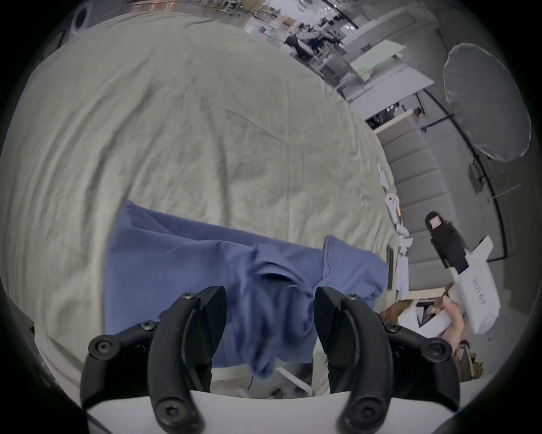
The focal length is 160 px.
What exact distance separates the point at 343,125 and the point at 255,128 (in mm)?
478

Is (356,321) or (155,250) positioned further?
(155,250)

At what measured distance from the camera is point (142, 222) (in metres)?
0.12

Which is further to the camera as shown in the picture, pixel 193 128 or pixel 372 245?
pixel 372 245

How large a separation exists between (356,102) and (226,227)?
145.68 inches

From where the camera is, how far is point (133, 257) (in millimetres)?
111

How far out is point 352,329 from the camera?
57 millimetres

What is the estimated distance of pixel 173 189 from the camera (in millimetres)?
153

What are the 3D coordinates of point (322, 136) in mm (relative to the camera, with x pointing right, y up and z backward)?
(136, 218, -381)

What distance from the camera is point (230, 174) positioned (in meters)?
0.20

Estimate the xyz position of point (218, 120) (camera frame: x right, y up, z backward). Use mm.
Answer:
(-80, 147, -206)

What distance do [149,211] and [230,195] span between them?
0.10m

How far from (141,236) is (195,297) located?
93 millimetres

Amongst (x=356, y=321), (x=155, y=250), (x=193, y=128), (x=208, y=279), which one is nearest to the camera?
(x=356, y=321)

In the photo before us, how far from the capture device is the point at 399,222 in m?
0.71

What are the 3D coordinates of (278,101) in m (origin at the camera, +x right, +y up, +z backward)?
(0.017, 0.275, -0.315)

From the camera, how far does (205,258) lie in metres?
0.16

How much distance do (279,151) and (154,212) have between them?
0.21 meters

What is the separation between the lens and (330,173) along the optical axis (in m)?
0.35

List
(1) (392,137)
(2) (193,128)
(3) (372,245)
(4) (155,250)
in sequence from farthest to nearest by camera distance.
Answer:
(1) (392,137) > (3) (372,245) > (2) (193,128) > (4) (155,250)

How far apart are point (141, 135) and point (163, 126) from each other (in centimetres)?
3.2

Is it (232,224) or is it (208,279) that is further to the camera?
(232,224)

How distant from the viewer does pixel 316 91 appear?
0.51m
